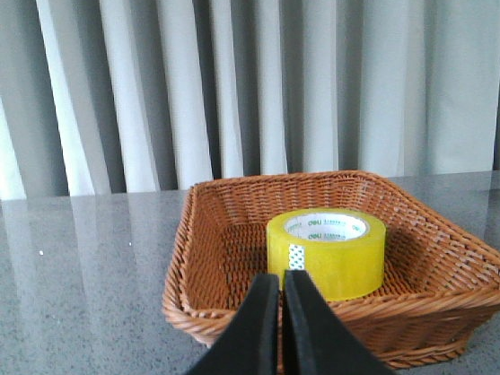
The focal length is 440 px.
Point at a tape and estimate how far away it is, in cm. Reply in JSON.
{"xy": [310, 244], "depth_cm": 36.6}
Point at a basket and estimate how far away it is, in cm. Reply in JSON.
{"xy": [447, 282], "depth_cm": 35.8}
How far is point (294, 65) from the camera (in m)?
0.74
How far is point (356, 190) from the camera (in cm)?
57.2
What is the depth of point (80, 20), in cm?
67.3
